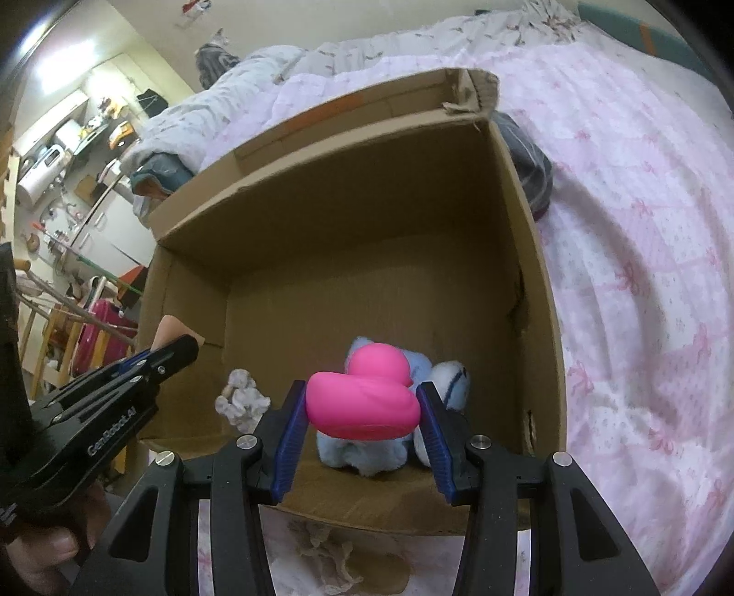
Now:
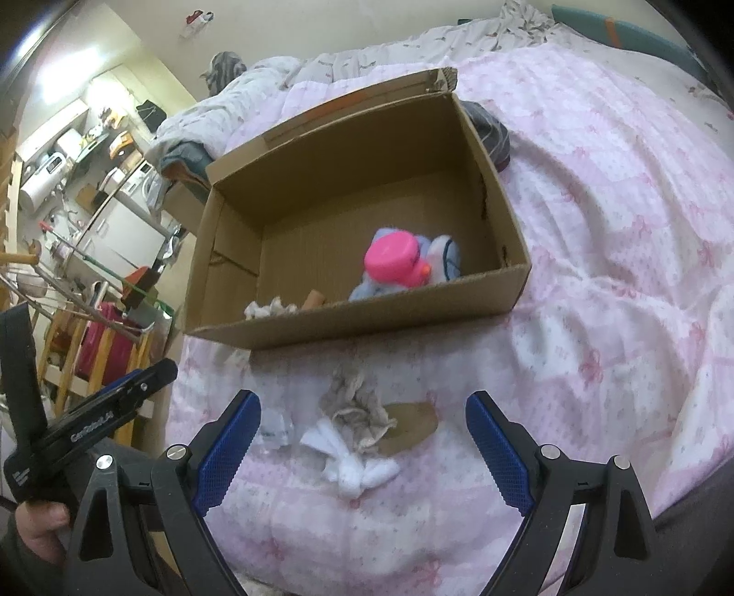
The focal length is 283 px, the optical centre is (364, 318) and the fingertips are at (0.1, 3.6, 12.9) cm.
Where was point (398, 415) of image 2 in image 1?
[366, 573]
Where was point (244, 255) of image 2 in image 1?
[204, 324]
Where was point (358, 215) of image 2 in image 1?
[349, 284]
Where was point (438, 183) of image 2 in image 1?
[456, 249]
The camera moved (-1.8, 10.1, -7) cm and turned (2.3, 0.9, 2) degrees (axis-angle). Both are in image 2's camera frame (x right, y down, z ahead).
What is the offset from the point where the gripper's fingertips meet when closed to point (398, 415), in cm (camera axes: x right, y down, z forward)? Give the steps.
In image 1: (366, 573)
Lens distortion: too large to triangulate
Depth ~ 19.5 cm
Right of the camera ~ 2.5 cm
Down from the camera ~ 7.0 cm
Offset = (right, down, depth) - fingertips = (2.5, 7.0, 19.5) - (0.1, 3.6, 12.9) = (2.4, 3.4, 6.6) cm
If I closed now, would that point be between the fingertips? no
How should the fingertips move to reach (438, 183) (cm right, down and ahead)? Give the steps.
In image 1: (456, 249)
Lens distortion: too large to triangulate
Depth ~ 27.9 cm
Right of the camera ~ 8.1 cm
Down from the camera ~ -14.9 cm
Offset = (right, down, depth) - fingertips = (8.1, -14.9, 27.9) - (0.1, 3.6, 12.9) = (8.0, -18.5, 15.0) cm
If I closed now, would that point be between the fingertips? no
